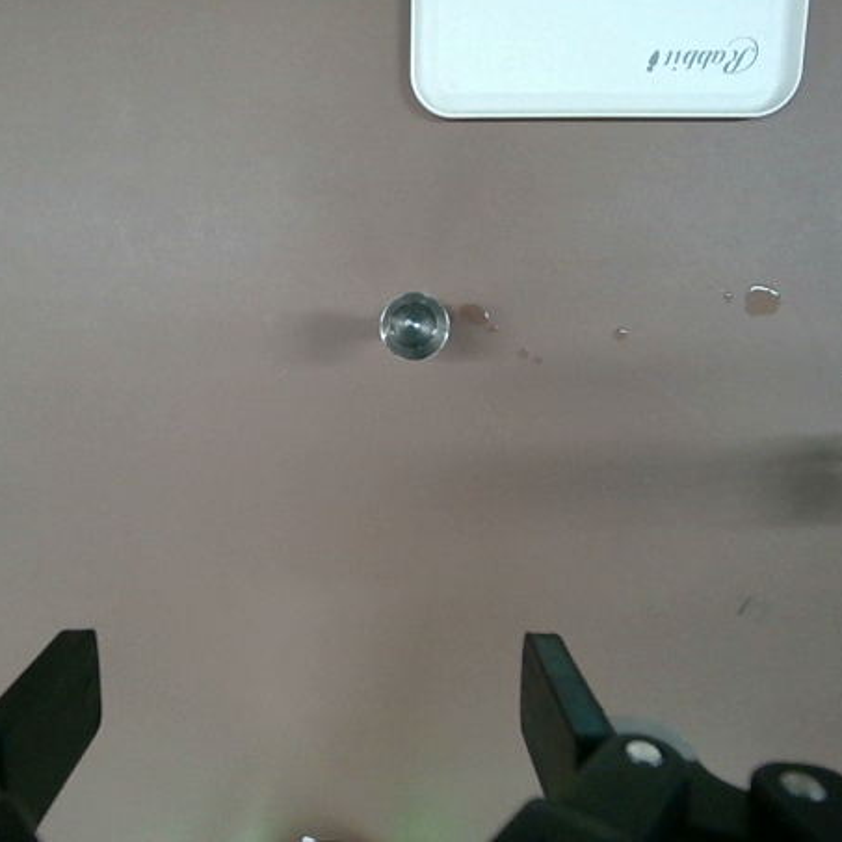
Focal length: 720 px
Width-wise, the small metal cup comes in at 0.056 meters.
